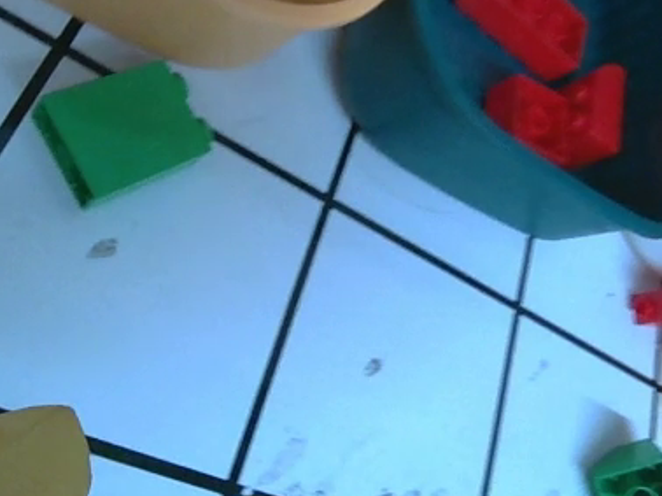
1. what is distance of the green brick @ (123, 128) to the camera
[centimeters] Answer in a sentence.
The range from the camera to the green brick @ (123, 128) is 20 centimeters.
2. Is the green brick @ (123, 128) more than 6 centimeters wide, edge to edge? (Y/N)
N.
